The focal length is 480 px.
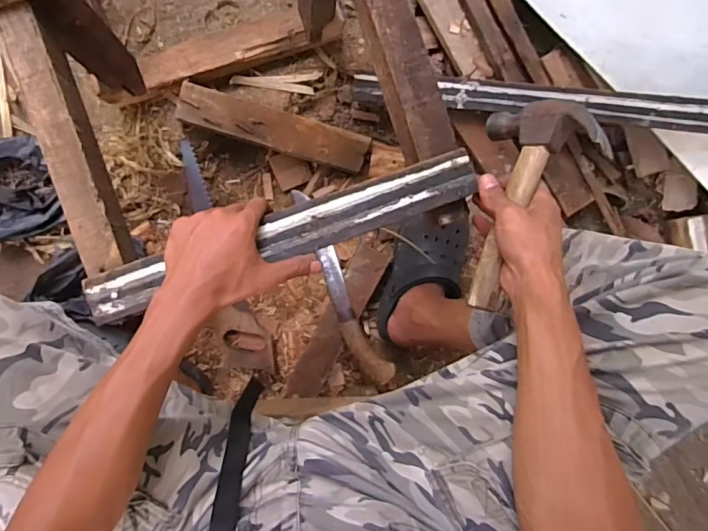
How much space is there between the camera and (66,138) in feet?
1.524

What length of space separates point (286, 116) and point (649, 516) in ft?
3.290

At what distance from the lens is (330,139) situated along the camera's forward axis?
809 mm

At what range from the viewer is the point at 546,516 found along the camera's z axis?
1.278ft

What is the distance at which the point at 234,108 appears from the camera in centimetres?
77.7

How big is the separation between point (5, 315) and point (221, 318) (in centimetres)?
40.6

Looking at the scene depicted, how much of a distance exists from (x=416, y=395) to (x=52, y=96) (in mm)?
487

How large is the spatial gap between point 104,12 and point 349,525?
0.867 meters

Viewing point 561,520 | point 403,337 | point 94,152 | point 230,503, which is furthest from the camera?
point 403,337

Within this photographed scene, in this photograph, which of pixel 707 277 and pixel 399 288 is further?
pixel 399 288

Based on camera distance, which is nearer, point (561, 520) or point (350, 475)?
point (561, 520)

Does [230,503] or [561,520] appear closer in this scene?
[561,520]

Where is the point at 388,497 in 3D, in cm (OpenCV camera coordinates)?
(3.2, 22.6, 47.3)

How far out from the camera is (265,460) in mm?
473

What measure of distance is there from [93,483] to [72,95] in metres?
0.390

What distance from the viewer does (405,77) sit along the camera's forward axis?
50.5 cm

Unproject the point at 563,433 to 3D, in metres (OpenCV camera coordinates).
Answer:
(0.165, 0.135, 0.400)

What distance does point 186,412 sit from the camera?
1.709ft

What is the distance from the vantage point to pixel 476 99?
0.775 meters

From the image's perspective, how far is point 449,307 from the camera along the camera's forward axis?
69.5 cm

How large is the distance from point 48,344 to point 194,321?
0.180 m

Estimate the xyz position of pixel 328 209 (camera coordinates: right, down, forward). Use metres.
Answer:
(-0.028, -0.057, 0.486)

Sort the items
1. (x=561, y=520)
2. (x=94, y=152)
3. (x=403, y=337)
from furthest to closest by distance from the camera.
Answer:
(x=403, y=337) > (x=94, y=152) > (x=561, y=520)
